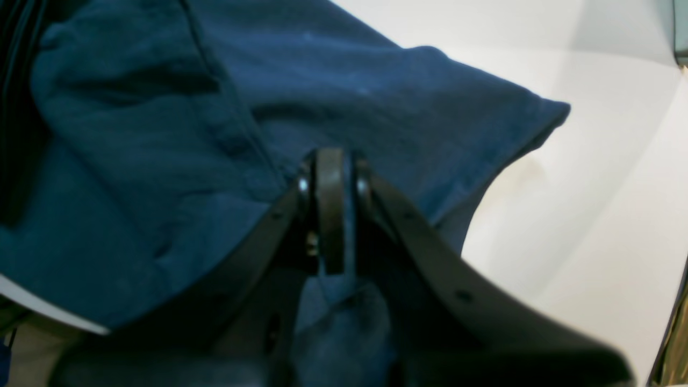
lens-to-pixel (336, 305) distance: 6.9 inches.
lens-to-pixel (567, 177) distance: 8.8 inches.
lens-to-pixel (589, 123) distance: 8.8 inches.
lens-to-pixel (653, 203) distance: 9.8 inches.
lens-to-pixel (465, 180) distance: 6.7 inches.
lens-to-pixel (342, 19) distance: 6.5 inches.
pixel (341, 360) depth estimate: 7.2 inches.
